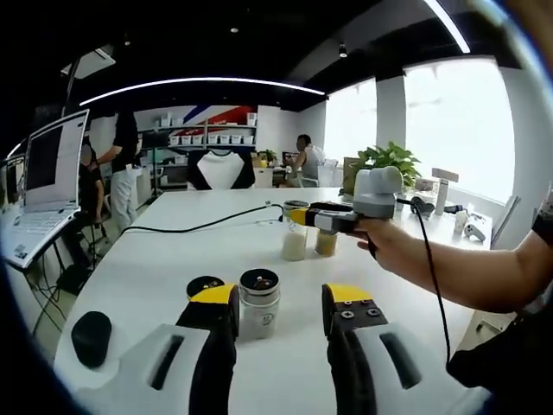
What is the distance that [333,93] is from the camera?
357.3 cm

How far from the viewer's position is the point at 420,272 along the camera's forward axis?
0.559ft

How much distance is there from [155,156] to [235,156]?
116.77 inches

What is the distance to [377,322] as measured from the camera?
0.201 feet

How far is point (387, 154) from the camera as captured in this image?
33.56 inches

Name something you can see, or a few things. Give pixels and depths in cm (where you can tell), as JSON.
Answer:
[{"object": "potted plant", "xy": [389, 161], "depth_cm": 84.4}, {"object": "black cable", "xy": [181, 231]}, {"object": "small seasoning bottle", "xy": [257, 303], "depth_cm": 17.0}, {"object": "black mouse", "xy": [90, 328]}, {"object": "open laptop", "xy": [48, 173]}, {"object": "white table", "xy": [173, 259], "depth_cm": 33.1}]

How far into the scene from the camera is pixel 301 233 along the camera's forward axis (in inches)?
14.49

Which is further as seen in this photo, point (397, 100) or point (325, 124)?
point (325, 124)

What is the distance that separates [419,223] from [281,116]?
521.7 centimetres

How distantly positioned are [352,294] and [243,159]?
1.23m

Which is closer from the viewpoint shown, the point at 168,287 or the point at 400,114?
the point at 168,287

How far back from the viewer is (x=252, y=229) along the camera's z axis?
1.743ft

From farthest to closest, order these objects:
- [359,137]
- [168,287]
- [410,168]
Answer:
[359,137], [410,168], [168,287]

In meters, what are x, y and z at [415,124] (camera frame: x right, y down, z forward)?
(1.935, -1.182, 1.926)

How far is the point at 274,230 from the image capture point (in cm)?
53.5

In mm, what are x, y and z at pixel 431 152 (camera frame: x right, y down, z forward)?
(2019, -724, 1761)

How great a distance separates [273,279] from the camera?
18.5 cm

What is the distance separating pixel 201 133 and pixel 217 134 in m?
0.46
